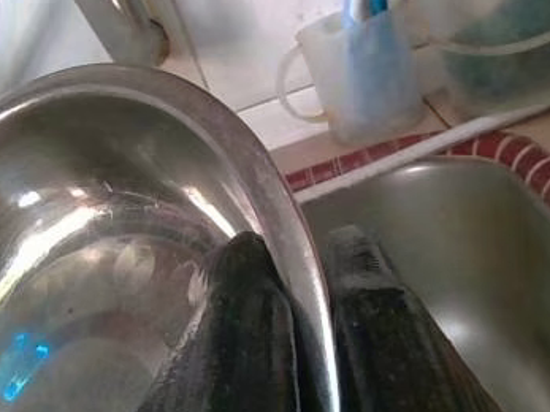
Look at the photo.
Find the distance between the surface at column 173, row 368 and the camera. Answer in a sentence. Relative to the camera, the surface at column 173, row 368 sits at a depth of 6.8 centimetres.
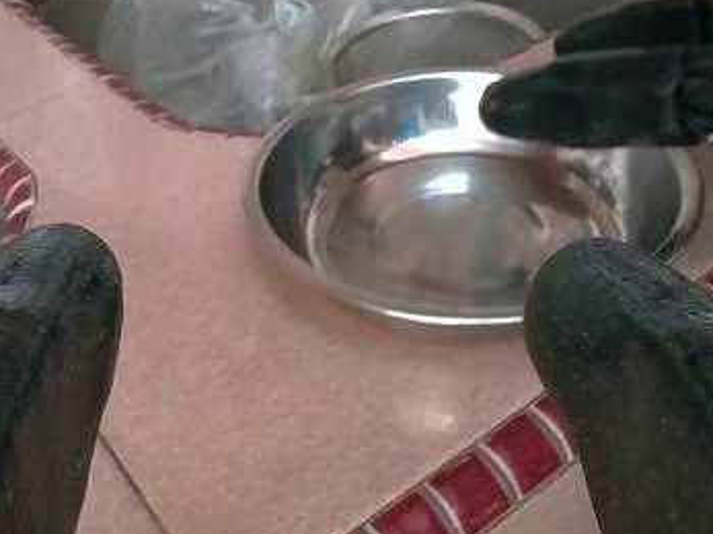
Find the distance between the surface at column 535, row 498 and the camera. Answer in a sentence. Relative to the camera, the surface at column 535, row 498 sits at a depth of 22.2 centimetres.
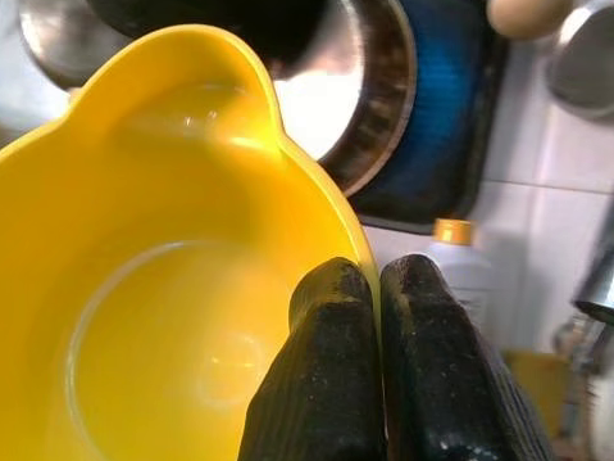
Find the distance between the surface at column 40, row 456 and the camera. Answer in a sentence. Relative to the camera, the surface at column 40, row 456 sits at a depth of 14.2 centimetres.
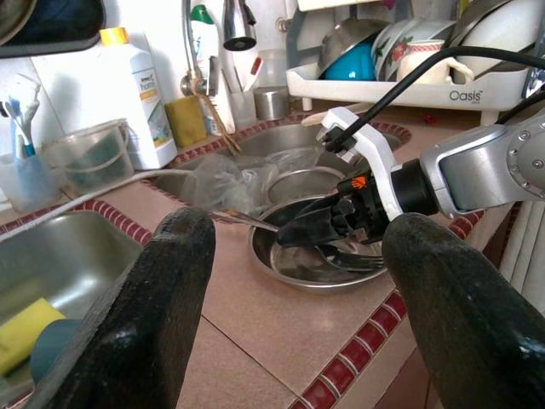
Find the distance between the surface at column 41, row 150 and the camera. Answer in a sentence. Relative to the camera, the surface at column 41, row 150 sits at a depth of 50.2 centimetres.
